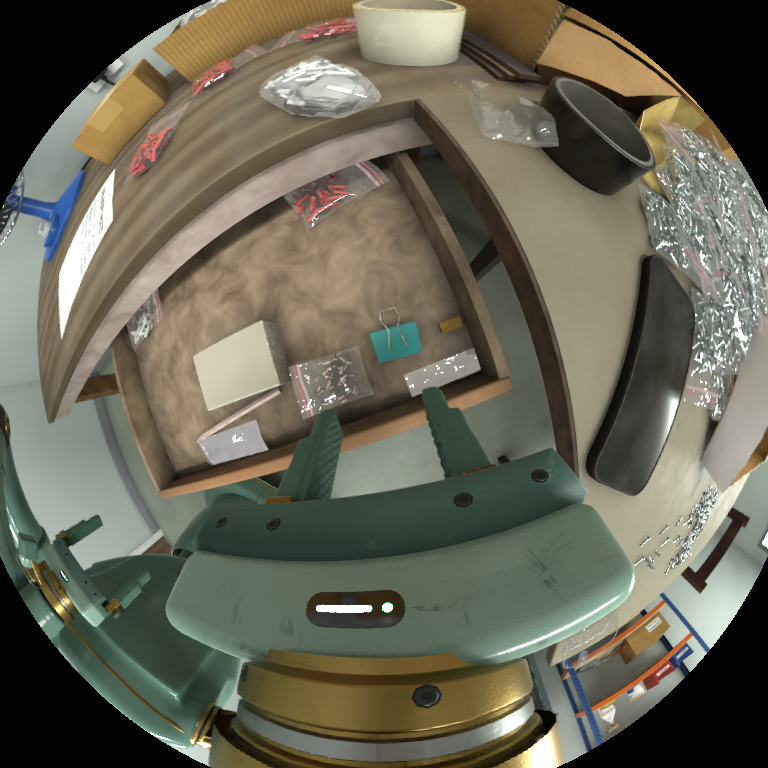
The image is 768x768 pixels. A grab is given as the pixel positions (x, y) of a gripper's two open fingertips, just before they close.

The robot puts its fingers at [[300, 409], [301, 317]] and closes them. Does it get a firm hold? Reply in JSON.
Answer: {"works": false, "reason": "slips"}

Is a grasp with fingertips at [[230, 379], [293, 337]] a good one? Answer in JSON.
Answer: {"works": false, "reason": "finger_hits_object"}

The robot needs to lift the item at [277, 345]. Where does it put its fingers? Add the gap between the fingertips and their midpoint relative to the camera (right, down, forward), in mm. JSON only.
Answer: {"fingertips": [[234, 329], [256, 405]], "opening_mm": 84, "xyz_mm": [-144, -17, 235]}

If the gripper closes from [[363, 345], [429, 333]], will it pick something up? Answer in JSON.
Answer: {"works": true}

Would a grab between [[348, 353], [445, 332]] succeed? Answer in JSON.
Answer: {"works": false, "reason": "blocked"}

